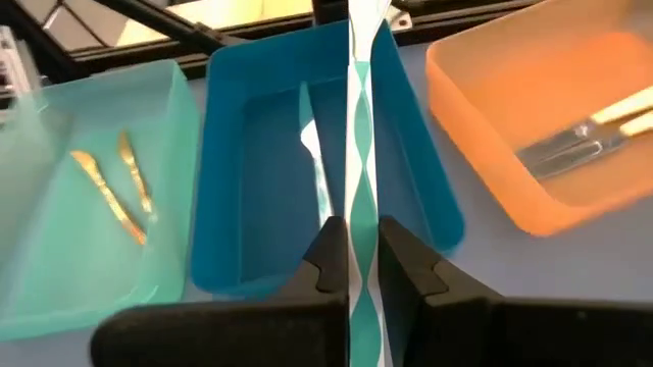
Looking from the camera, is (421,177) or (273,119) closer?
(421,177)

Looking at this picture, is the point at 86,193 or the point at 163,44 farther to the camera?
the point at 163,44

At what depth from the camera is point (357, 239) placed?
0.099 m

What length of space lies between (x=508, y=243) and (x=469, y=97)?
6.23 inches

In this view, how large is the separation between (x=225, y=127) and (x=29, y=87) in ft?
0.821

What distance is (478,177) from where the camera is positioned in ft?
0.978

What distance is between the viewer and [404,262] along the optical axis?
75 mm

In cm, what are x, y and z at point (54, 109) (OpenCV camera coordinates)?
(-31.9, -8.8, 38.6)

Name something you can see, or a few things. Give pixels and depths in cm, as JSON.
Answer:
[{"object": "silver utensil", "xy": [357, 133], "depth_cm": 10.3}]

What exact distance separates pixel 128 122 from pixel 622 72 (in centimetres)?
54.5

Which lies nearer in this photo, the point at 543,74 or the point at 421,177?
the point at 421,177

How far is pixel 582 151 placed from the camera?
0.290 meters

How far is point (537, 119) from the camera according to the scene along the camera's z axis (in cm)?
31.6

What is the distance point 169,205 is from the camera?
0.291m

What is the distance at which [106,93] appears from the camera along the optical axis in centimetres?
37.4

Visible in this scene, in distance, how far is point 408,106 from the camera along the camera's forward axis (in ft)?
0.937

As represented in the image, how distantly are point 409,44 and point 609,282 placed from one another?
0.311m

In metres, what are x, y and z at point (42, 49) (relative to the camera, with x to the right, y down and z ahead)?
(-0.337, -0.160, 0.391)
